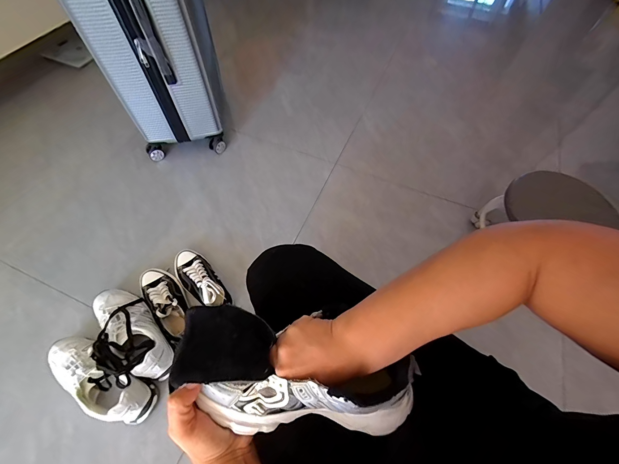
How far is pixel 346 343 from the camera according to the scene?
28.3 centimetres

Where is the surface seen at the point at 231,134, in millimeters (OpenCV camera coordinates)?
(-334, -419, 1232)

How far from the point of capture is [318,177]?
3.620 ft

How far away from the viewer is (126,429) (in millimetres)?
648

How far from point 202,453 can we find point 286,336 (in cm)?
12.7

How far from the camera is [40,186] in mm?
1031

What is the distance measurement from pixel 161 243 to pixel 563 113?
1.567 metres

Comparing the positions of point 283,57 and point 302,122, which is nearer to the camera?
point 302,122

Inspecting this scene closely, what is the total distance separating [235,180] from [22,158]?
89.8 centimetres

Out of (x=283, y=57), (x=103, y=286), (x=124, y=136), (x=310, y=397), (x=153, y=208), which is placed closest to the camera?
(x=310, y=397)

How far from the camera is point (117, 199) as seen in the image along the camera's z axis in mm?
1009

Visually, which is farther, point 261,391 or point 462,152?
point 462,152

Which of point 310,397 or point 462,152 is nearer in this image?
point 310,397

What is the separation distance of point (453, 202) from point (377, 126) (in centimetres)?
48.4

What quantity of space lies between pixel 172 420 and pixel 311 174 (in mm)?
944

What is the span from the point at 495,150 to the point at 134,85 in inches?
52.43

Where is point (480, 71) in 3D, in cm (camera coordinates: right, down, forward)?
(75.2, -70.4, 126.7)

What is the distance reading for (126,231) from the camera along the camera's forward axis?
0.956 metres

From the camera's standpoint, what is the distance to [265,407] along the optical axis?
28.6 cm

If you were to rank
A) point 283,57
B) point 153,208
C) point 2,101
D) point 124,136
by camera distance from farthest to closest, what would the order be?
1. point 283,57
2. point 2,101
3. point 124,136
4. point 153,208

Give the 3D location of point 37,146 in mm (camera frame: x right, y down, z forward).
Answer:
(-1146, -361, 1213)

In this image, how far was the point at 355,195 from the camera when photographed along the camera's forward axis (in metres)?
1.068

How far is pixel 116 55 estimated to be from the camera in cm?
80.2
